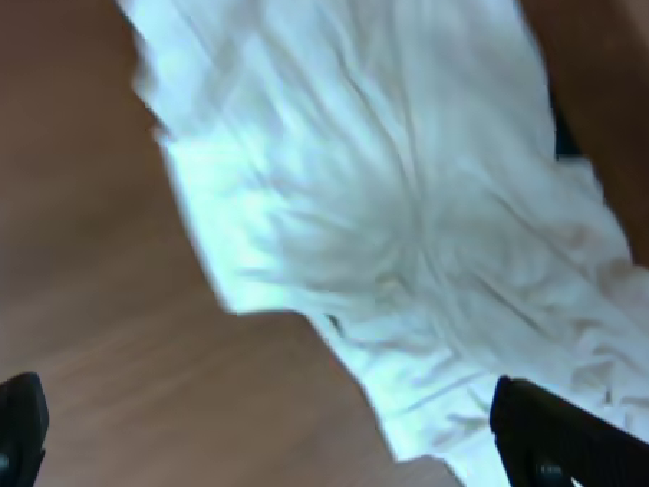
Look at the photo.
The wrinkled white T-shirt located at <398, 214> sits 14cm from the gripper's fingertips.
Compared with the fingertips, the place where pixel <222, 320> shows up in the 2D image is higher.
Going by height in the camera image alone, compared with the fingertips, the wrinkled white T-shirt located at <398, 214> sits higher.
